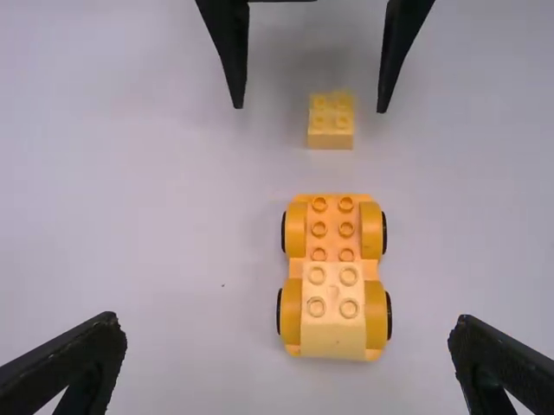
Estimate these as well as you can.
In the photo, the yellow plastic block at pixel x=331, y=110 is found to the right of the gripper.
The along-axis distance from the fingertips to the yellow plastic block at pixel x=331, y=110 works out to 17.2cm.
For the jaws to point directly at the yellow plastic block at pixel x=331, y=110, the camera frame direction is up.
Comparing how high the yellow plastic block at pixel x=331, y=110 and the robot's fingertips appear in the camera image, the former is higher.
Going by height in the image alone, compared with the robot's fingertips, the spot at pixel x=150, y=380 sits lower.
